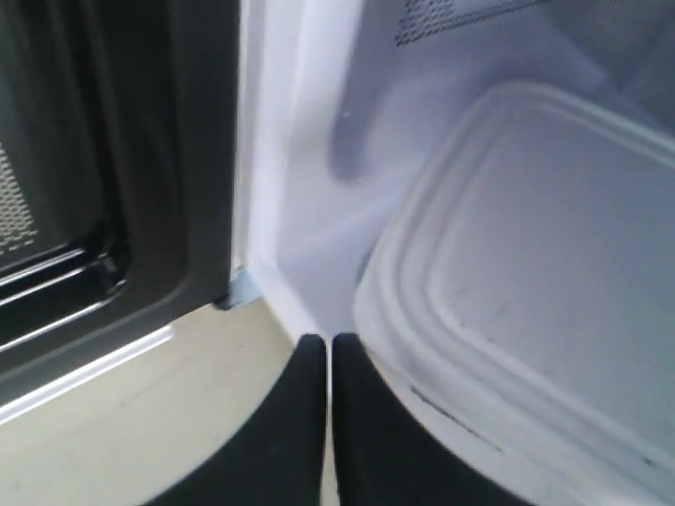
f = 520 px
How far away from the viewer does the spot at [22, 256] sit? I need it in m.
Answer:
Its depth is about 0.170 m.
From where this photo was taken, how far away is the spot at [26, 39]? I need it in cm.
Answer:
The depth is 12.6 cm.
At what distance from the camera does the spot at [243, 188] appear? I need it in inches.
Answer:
Depth: 7.4 in.
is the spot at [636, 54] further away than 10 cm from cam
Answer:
Yes.
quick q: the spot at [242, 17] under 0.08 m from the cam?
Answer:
No.
